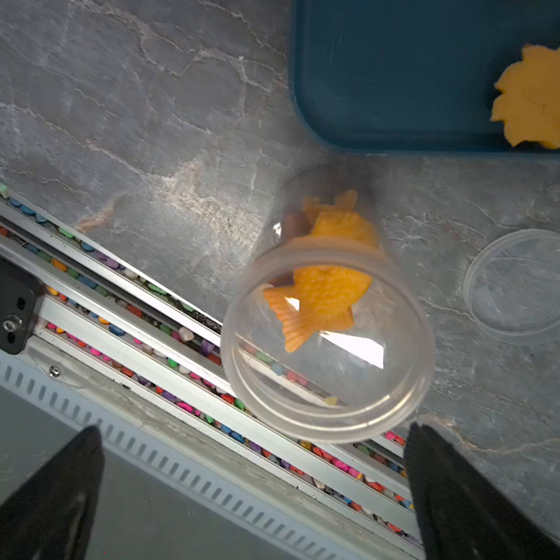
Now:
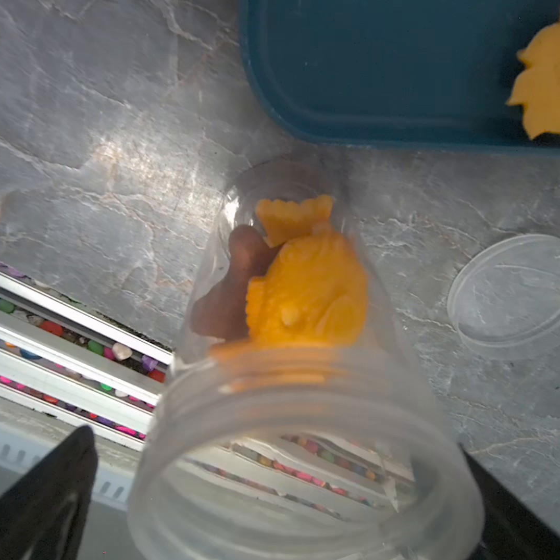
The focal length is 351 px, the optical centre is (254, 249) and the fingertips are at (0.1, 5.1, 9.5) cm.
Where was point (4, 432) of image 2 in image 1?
[88, 399]
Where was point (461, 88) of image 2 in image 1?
[455, 111]
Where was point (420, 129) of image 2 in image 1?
[425, 142]
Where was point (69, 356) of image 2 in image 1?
[146, 333]
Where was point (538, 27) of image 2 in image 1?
[507, 64]
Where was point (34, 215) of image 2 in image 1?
[135, 213]
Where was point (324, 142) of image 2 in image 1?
[349, 152]
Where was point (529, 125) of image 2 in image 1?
[509, 136]
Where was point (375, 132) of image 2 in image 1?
[389, 143]
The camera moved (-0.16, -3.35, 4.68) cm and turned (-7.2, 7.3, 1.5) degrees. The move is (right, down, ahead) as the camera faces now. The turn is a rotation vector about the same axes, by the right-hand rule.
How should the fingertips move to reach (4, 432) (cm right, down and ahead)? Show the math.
Same point in image 1: (88, 399)
Lens distortion: small
Without the rotation = (88, 399) rotated by (7.2, -7.3, -1.5) degrees = (43, 363)
Disparity in y = 363 - 432 = -69 px
Pixels from centre = 363 - 249 = 114 px
Depth = (focal length · move down - pixels from centre · move ahead) / disparity = (351 · (-3.35) - 114 · 4.68) / (-69) = (-1175.85 - 533.52) / (-69) = -1709.37 / (-69) = 24.8 cm
Right of the camera ≈ -17.7 cm
Down from the camera ≈ 12.1 cm
From the fingertips = (right, down, depth) - fingertips = (-17.7, 12.1, 24.8) - (0.1, 5.1, 9.5) = (-17.8, 7.0, 15.3) cm
Between the fingers? no
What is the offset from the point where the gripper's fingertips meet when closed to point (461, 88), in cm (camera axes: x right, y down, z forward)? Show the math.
Same point in image 1: (455, 111)
Lens distortion: small
Without the rotation = (455, 111) rotated by (7.2, -7.3, -1.5) degrees = (405, 63)
Disparity in x = 405 - 461 = -56 px
Pixels from centre = 405 - 254 = 151 px
Depth = (focal length · move right - pixels from centre · move ahead) / disparity = (351 · (-0.16) - 151 · 4.68) / (-56) = (-56.16 - 706.68) / (-56) = -762.84 / (-56) = 13.6 cm
Right of the camera ≈ 8.0 cm
Down from the camera ≈ -5.8 cm
From the fingertips = (right, down, depth) - fingertips = (8.0, -5.8, 13.6) - (0.1, 5.1, 9.5) = (7.9, -10.9, 4.1) cm
Between the fingers? no
